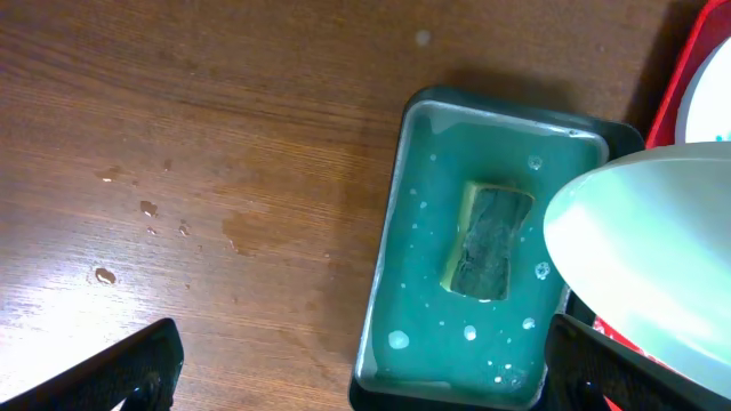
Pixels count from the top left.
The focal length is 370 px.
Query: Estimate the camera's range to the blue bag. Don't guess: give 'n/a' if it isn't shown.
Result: n/a
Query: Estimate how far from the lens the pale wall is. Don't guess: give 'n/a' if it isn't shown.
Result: n/a
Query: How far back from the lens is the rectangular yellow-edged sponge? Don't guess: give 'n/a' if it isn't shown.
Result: 296 mm
